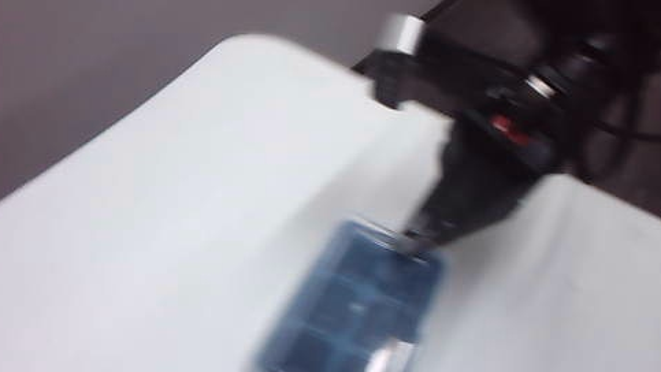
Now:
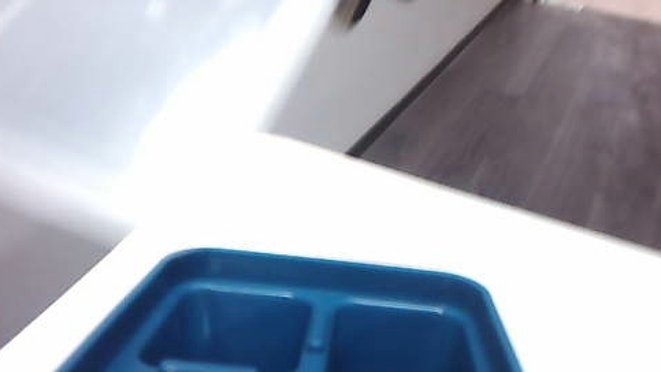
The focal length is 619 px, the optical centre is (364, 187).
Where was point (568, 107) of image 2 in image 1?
hidden
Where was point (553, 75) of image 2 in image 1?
hidden
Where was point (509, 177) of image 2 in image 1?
hidden
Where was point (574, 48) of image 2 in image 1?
hidden
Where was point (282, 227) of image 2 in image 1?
[284, 130]
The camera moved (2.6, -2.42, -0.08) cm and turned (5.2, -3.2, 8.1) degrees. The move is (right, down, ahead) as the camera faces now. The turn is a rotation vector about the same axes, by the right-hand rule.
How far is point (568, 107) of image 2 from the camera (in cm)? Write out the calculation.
In image 1: hidden, so can't triangulate
Depth by eye ~ 220.0 cm
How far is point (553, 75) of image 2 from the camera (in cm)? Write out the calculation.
In image 1: hidden, so can't triangulate
Depth by eye ~ 240.7 cm
